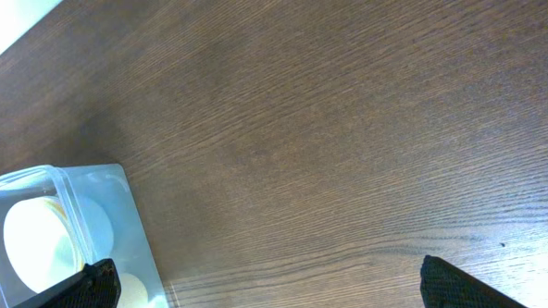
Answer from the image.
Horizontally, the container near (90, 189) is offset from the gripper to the left.
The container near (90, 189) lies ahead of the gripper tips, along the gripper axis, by 9 inches.
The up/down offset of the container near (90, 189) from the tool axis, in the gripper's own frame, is 4 inches down.
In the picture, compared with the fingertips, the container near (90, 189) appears higher.
